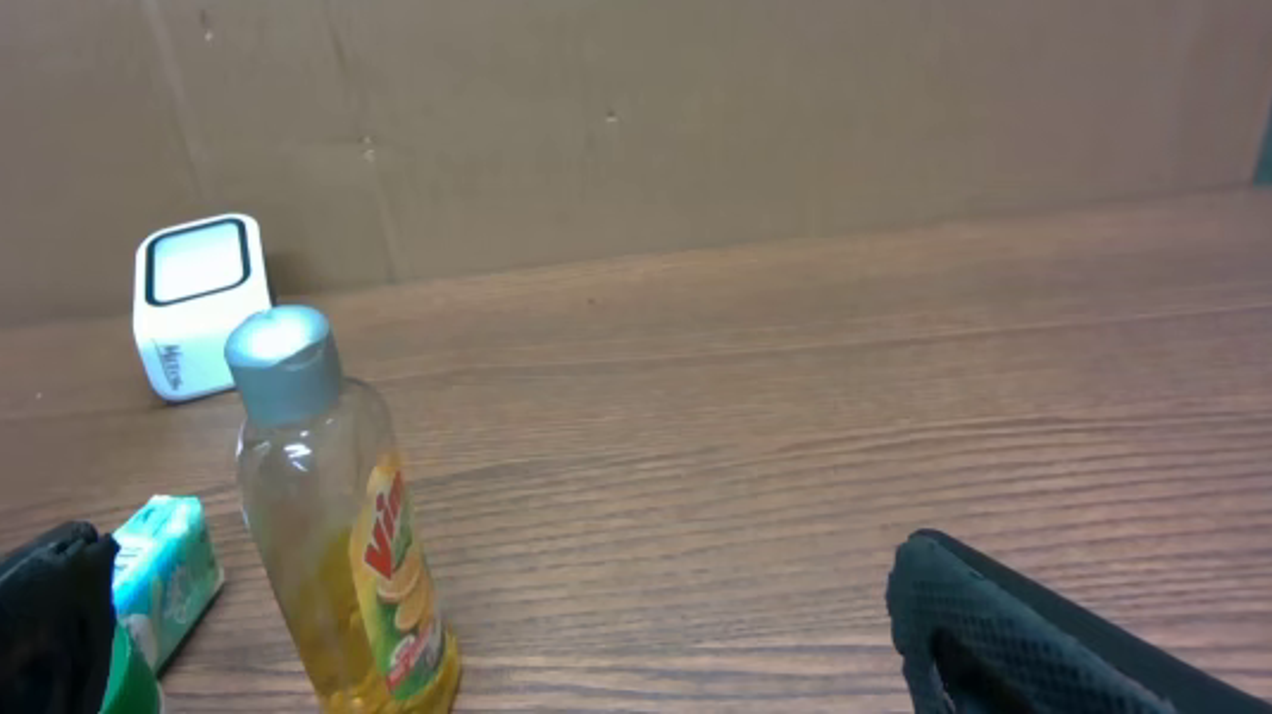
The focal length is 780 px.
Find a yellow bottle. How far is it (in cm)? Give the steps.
Pixel: (320, 460)
Edges: (257, 541), (407, 495)
Span in the image = √((407 − 257)² + (541 − 495)²) = 157 px
Real span ≈ 4.8 cm
Depth = focal length × real span / span in the image = 780 × 4.8 / 157 = 23.8 cm
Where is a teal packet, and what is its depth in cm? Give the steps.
Pixel: (165, 579)
Edges: (141, 511), (185, 637)
Span in the image = √((185 − 141)² + (637 − 511)²) = 133 px
Real span ≈ 5.7 cm
Depth = focal length × real span / span in the image = 780 × 5.7 / 133 = 33.4 cm
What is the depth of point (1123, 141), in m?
0.573
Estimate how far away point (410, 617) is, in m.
0.259
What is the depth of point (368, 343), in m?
0.565
